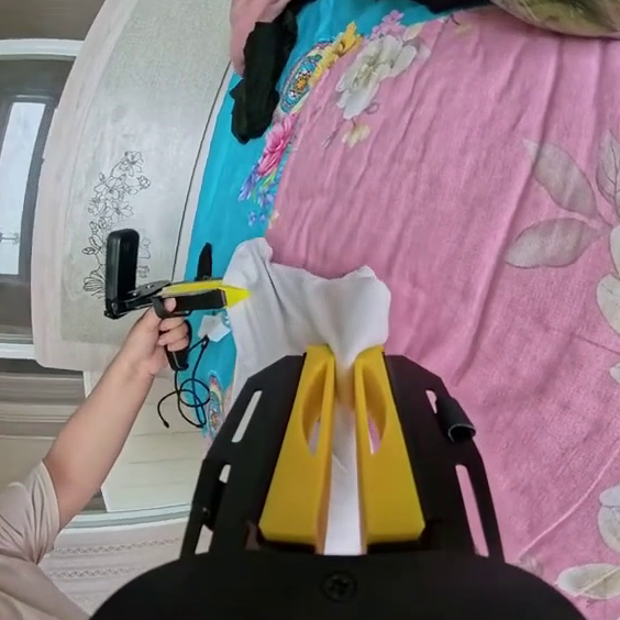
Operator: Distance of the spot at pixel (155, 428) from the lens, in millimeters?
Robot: 1229 millimeters
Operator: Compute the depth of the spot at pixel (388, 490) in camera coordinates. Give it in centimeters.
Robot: 6.1 centimeters
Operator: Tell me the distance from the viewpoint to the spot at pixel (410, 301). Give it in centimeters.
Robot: 22.8 centimeters
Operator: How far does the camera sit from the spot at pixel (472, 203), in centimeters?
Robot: 18.8 centimeters
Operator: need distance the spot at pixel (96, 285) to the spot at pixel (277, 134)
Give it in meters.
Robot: 0.689 meters
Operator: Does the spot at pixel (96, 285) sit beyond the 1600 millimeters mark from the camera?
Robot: no
